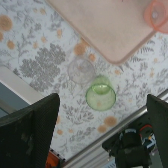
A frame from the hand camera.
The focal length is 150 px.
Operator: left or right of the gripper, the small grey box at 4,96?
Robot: left
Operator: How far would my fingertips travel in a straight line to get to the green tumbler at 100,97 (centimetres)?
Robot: 28.2
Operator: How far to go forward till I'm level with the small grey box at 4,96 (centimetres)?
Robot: 12.6
